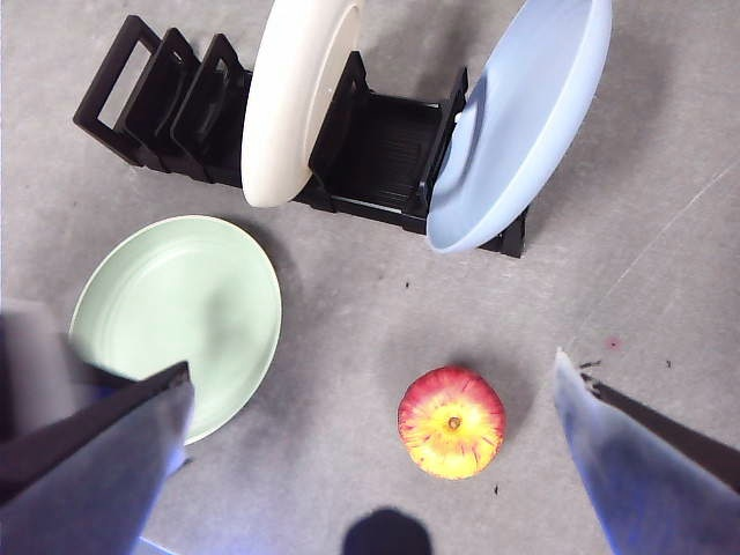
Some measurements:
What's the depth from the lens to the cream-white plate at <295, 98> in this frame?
30.4 cm.
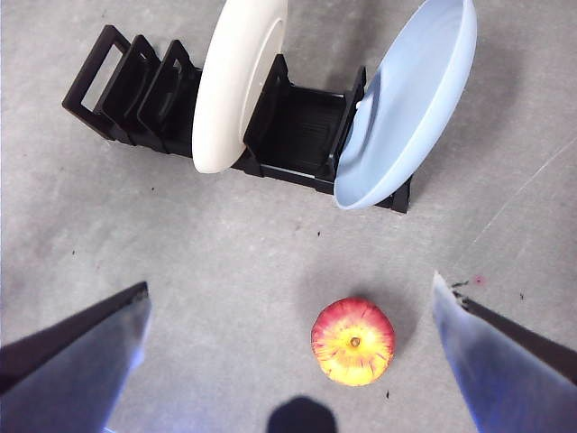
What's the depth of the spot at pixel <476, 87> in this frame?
44.1 cm.
